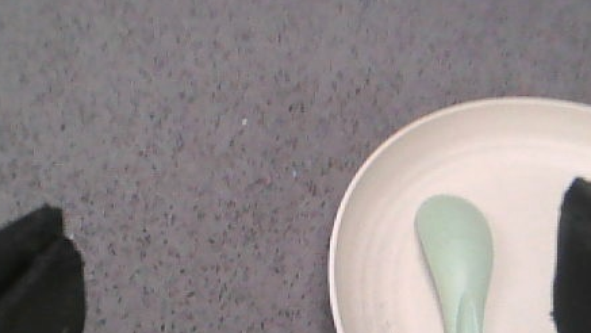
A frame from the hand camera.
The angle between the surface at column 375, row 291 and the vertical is 68°.
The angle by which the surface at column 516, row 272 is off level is 4°.
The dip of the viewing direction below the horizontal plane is 50°.
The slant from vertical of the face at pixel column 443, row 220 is 72°.
